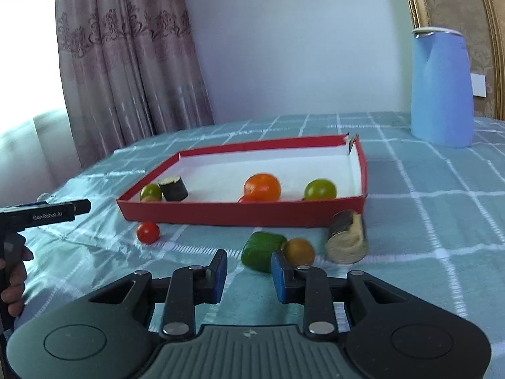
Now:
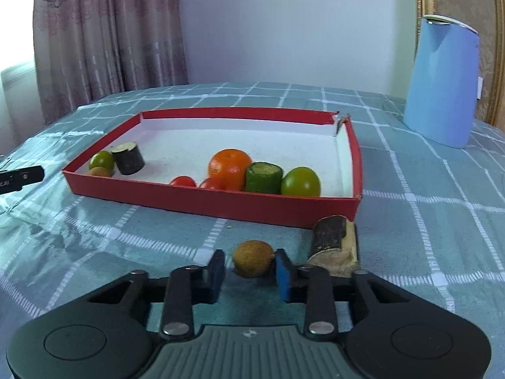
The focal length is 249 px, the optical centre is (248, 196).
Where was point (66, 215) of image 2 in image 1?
[123, 237]
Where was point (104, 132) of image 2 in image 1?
[145, 171]
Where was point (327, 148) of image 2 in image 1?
[341, 164]
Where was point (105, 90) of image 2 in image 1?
[136, 134]
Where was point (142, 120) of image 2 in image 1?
[180, 158]
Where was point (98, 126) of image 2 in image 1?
[138, 166]
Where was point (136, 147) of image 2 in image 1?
[180, 179]
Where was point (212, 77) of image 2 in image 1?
[236, 116]
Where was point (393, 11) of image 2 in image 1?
[392, 28]
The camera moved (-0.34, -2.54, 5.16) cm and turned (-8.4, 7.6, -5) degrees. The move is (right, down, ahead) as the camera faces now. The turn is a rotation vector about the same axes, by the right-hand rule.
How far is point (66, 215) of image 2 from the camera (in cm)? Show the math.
Match in image 1: (123, 237)
Lens distortion: too large to triangulate
Estimated depth: about 21.6 cm
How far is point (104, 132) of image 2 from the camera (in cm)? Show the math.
Match in image 1: (145, 171)
Lens distortion: too large to triangulate
Estimated depth: about 41.2 cm
